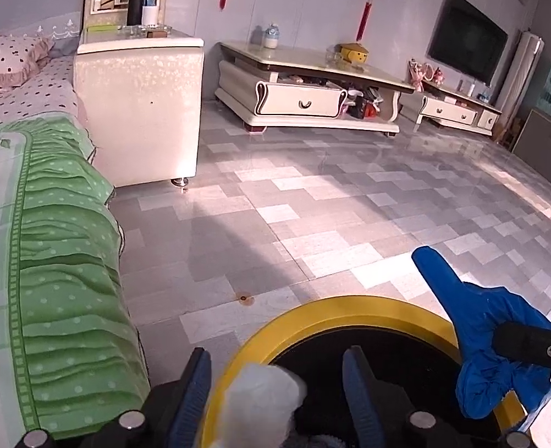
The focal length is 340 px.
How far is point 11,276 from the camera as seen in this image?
0.25 metres

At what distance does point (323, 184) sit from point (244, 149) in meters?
0.46

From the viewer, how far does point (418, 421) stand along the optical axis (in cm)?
7.0

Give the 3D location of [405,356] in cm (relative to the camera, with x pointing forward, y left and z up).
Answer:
(28.7, -12.5, -12.4)

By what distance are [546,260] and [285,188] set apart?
1.68 metres

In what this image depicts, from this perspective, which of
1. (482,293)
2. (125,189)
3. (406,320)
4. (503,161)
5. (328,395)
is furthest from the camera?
(503,161)

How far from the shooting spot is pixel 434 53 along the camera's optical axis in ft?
9.92

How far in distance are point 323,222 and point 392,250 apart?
29.7cm

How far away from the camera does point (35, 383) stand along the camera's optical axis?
0.19 metres

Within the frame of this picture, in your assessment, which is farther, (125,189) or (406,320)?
(125,189)

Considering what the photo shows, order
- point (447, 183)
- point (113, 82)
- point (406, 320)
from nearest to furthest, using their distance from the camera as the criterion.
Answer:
point (406, 320) → point (113, 82) → point (447, 183)

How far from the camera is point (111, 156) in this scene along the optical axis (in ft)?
3.63

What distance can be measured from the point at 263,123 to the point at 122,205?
1.02m

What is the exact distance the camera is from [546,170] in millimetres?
3287

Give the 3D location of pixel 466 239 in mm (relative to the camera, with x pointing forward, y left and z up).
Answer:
(1501, -951, -53)

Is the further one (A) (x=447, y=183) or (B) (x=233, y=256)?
(A) (x=447, y=183)

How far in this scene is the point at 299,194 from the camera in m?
1.48

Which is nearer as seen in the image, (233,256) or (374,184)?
(233,256)

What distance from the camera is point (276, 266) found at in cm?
108.8

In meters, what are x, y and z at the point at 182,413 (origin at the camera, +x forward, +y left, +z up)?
(0.079, 0.026, -0.051)

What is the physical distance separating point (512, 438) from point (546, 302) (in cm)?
178.0

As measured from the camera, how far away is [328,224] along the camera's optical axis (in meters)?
1.34

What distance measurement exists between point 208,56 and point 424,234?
181.3 cm
